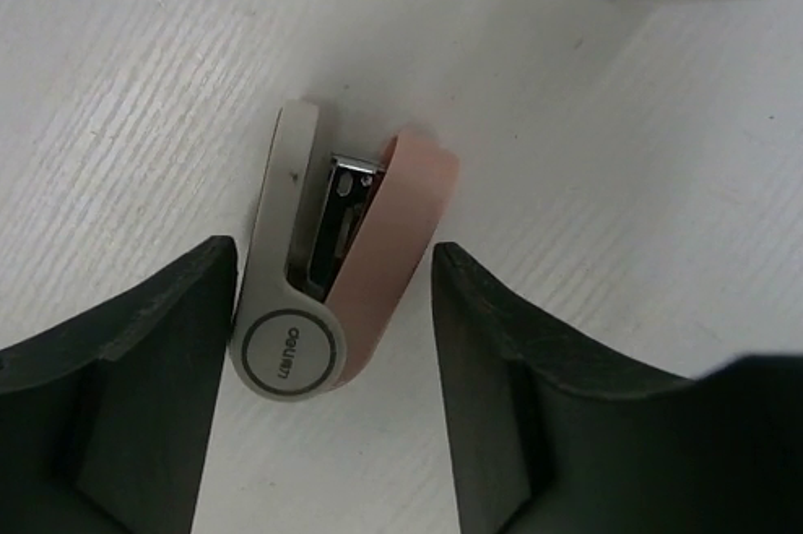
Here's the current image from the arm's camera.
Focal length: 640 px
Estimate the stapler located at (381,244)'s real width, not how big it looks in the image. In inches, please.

around 1.4 in

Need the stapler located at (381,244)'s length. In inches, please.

around 2.1 in

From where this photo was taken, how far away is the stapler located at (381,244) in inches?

around 5.3 in

